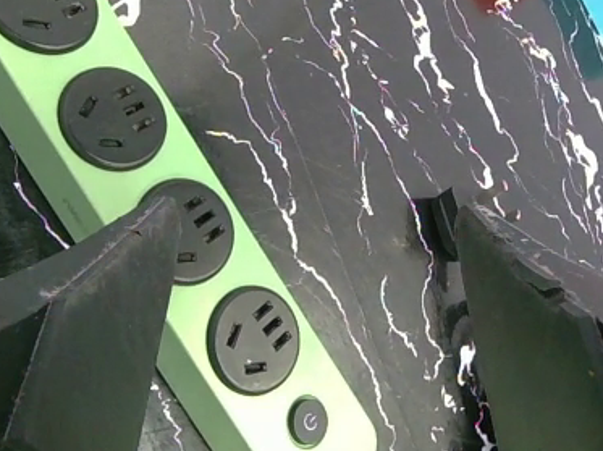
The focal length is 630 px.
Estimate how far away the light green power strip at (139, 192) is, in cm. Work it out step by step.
Physical size ≈ 5.2 cm
Edges: (73, 236), (202, 152)
Size in pixels = √((202 - 73)² + (236 - 152)²) = 154 px
Depth = focal length × physical size / size in pixels = 630 × 5.2 / 154 = 21.3 cm
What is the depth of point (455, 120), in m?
0.377
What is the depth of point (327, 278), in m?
0.283
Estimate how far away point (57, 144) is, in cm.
19.7
